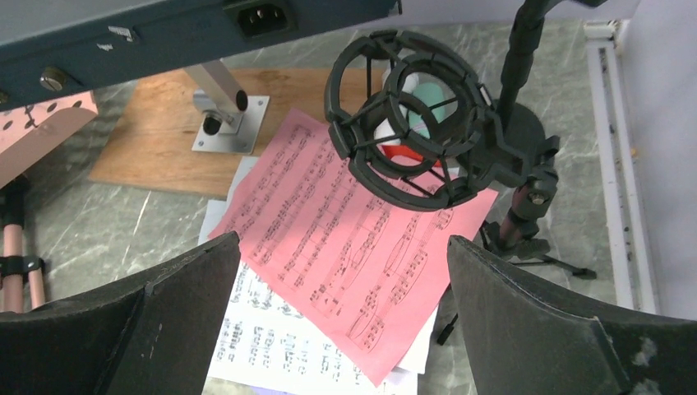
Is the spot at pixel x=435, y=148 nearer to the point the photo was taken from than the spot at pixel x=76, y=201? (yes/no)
yes

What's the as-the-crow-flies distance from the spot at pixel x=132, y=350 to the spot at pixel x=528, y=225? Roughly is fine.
about 9 inches

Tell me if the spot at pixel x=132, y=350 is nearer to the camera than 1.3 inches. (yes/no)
no

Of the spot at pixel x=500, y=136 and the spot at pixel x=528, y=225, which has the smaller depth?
the spot at pixel x=500, y=136

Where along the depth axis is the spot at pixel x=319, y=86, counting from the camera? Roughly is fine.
about 21 inches

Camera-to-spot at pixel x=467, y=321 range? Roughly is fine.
about 5 inches

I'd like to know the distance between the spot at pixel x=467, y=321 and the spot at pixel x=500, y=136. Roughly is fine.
about 4 inches

